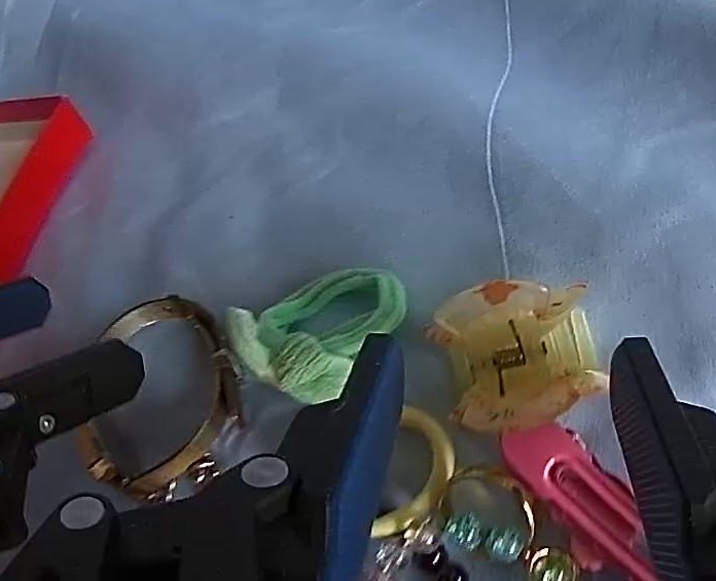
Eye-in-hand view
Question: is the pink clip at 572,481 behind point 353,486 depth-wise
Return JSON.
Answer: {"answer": true}

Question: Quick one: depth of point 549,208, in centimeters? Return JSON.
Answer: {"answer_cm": 15.9}

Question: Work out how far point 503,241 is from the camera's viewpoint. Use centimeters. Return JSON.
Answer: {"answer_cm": 16.4}

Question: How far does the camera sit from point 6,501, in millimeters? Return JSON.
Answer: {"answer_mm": 115}

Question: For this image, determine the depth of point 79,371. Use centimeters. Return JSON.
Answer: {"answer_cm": 15.9}

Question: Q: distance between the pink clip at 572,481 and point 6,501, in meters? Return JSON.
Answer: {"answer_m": 0.119}

